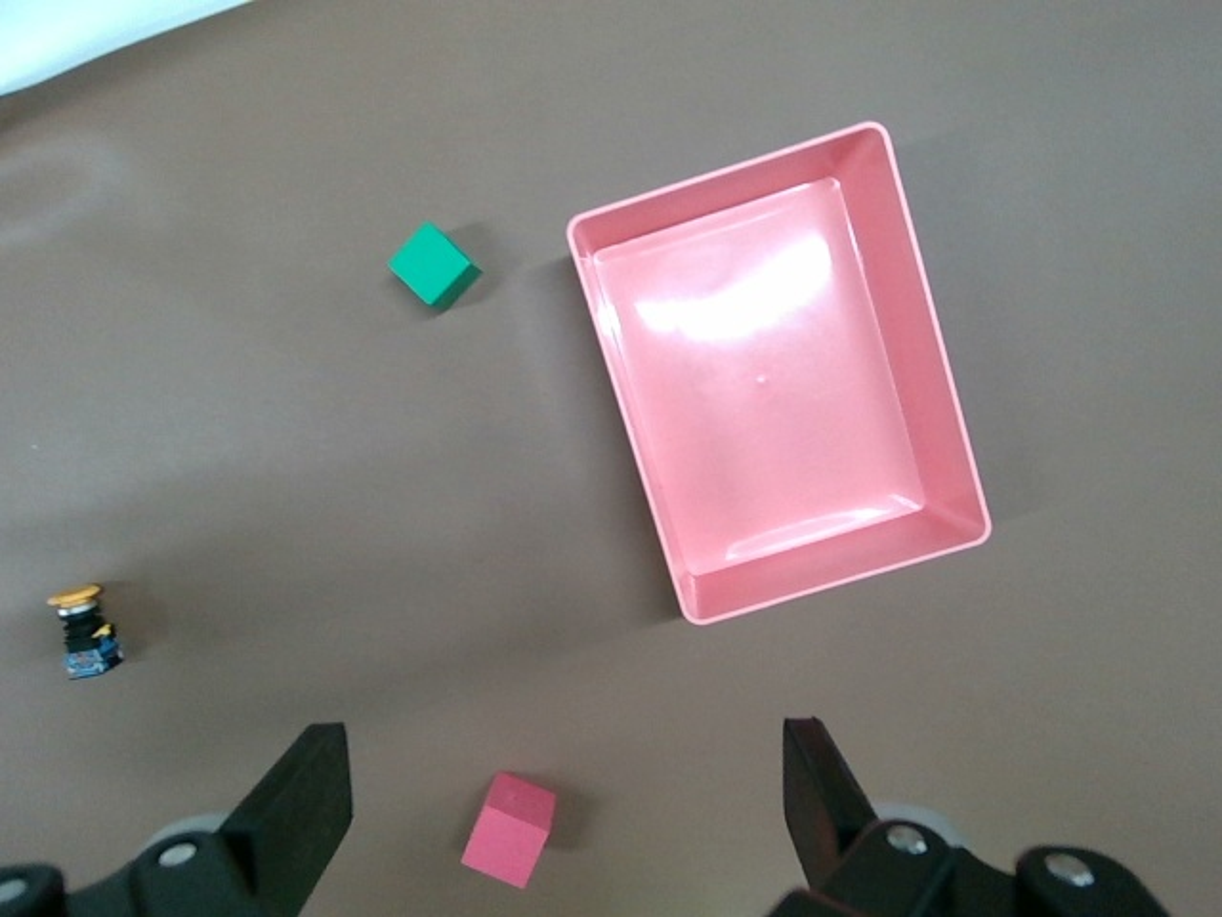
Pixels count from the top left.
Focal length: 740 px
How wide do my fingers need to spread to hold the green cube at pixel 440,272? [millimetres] approximately 59 mm
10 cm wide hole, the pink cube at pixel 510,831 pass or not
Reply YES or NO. YES
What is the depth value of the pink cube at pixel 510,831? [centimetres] approximately 64.0 cm
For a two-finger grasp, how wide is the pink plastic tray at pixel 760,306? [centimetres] approximately 25.4 cm
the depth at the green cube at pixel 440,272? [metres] approximately 0.597 m
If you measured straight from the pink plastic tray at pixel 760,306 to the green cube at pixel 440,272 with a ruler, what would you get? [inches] approximately 10.6 in
